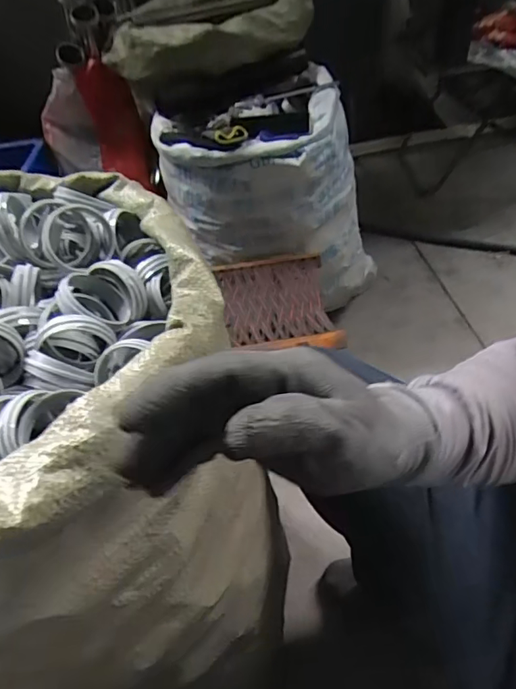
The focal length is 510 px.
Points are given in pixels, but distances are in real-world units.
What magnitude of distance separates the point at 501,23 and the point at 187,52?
79.9 centimetres

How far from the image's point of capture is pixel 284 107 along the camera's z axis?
100.5cm

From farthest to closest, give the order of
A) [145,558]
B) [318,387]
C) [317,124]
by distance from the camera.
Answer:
[317,124], [145,558], [318,387]

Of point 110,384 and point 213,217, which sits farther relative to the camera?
point 213,217

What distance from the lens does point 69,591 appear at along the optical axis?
0.323 meters

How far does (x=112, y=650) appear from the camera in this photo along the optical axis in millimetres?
378

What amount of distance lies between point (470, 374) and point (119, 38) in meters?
1.093

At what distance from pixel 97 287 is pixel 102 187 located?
0.155 m

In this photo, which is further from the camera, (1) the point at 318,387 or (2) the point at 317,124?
(2) the point at 317,124

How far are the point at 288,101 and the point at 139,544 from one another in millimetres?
918

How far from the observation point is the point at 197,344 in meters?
0.353

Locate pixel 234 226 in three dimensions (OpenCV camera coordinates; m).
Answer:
(-0.046, -0.232, 0.998)

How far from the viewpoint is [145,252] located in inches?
18.58

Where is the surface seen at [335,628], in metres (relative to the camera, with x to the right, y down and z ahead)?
(0.121, 0.438, 0.782)

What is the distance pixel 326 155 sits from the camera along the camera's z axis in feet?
3.140

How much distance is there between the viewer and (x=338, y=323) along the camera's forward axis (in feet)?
4.009

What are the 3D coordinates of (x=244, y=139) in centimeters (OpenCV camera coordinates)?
(-2.4, -36.8, 90.8)

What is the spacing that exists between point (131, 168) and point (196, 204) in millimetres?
490

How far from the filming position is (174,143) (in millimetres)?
928

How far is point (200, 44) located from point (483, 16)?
70.4 cm

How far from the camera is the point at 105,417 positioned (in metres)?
0.305

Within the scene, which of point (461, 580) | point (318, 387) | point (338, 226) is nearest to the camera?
point (318, 387)

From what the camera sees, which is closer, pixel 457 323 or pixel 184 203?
pixel 184 203
